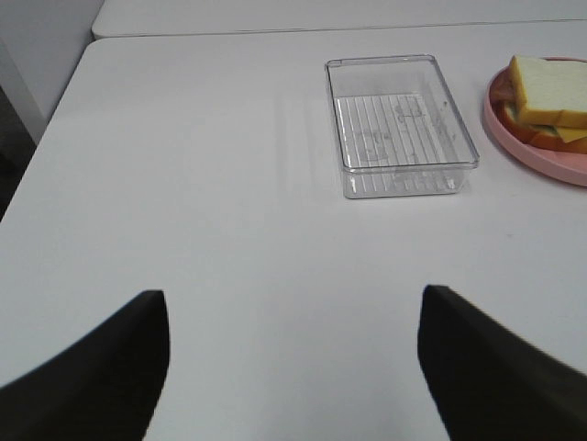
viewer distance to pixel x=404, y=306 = 39.2 centimeters
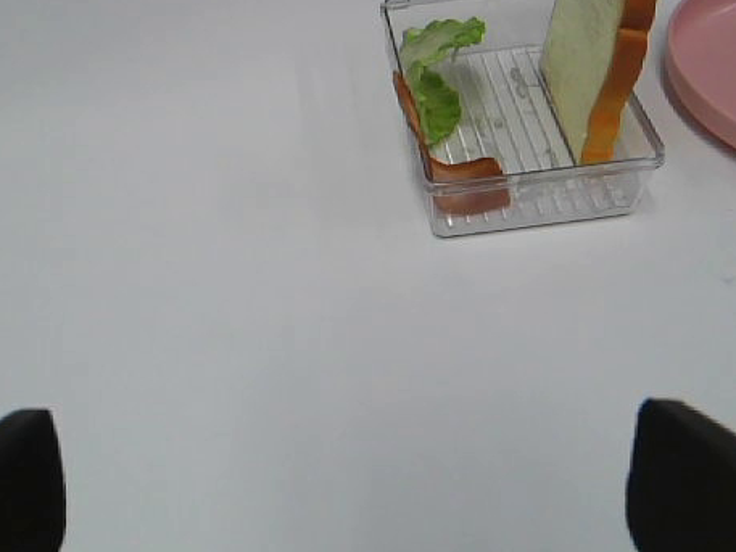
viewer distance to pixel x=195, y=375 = 41.7 centimeters
